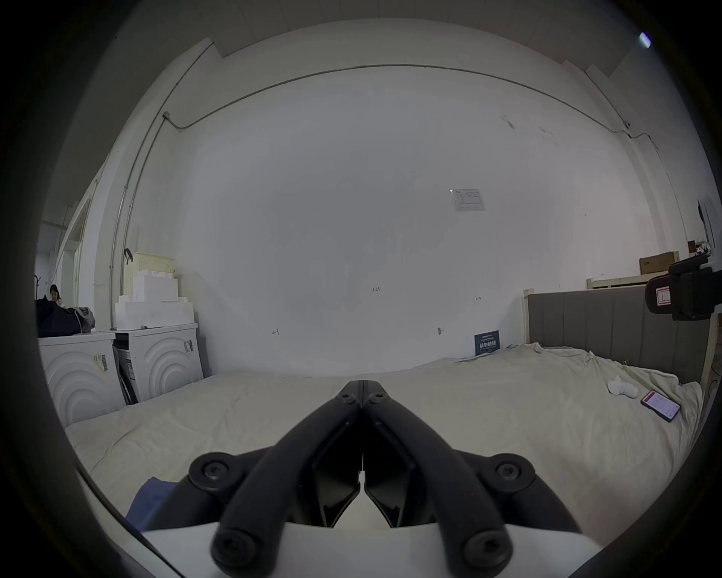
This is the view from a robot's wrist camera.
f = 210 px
How far from the camera would you say point 507,312 is? Give it in centimeters.
=> approximately 114.3 cm
Tell me which of point 485,401 and point 512,319 sits nearer to the lens.
=> point 485,401
Please compare point 195,386 and point 487,323 and say which is nearer to the camera.
=> point 195,386
Give the depth of point 489,207 relative to the camera. Give it in centimeters.
=> approximately 118.9 cm
What's the distance from my viewpoint to point 512,182? Give it in centimeters.
=> approximately 117.7 cm
Give me the direct distance from point 507,312 to point 485,401. Give it in centimeters.
=> approximately 80.3 cm
